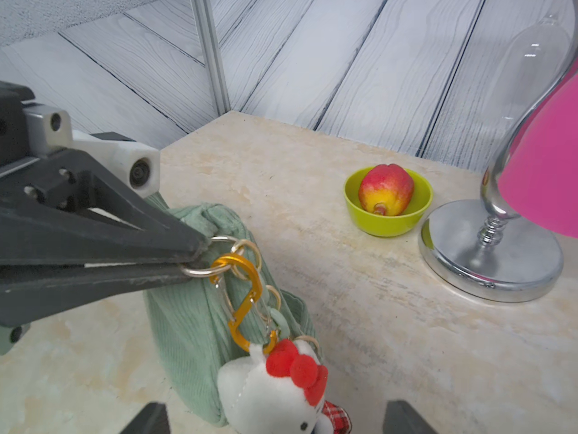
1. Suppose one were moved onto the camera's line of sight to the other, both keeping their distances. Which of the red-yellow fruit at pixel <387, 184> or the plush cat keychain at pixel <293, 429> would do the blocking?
the plush cat keychain
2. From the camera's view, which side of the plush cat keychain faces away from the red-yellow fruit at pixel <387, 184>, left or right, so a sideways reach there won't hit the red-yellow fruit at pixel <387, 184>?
left
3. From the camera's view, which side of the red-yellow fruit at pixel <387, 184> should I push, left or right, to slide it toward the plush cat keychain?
right
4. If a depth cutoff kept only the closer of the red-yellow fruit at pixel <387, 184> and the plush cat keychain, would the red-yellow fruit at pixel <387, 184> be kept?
no
